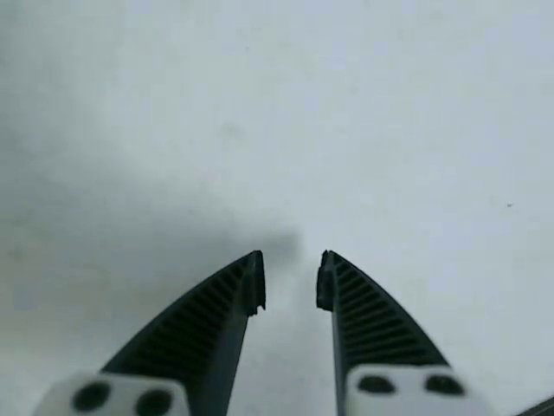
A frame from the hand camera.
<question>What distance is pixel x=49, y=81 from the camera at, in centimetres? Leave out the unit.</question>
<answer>11.9</answer>
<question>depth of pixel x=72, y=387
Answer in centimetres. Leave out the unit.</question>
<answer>7.3</answer>
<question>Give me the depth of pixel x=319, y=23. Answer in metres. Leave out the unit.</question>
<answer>0.122</answer>
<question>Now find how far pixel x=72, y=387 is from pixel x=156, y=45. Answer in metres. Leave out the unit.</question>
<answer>0.094</answer>
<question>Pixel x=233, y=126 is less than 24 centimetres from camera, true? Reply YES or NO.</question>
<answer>YES</answer>
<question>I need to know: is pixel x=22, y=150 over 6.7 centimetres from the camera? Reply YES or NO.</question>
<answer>YES</answer>
